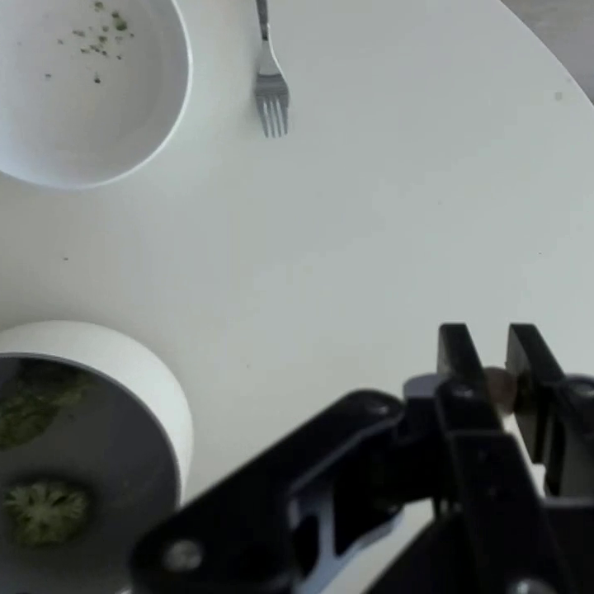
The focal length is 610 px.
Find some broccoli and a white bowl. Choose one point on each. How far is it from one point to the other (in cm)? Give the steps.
Broccoli: pixel (47, 504), depth ≈ 48.9 cm
White bowl: pixel (62, 129), depth ≈ 46.2 cm
Offset in the image plane ≈ 29.7 cm
Depth offset = 48.9 − 46.2 = 2.7 cm
Total distance = √(offset in the image plane² + depth offset²) = √(29.7² + 2.7²) = 29.8 cm
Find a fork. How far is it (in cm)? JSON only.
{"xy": [271, 87], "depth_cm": 48.7}
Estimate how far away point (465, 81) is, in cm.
51.8
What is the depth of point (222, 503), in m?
0.09
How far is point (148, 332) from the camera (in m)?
0.52
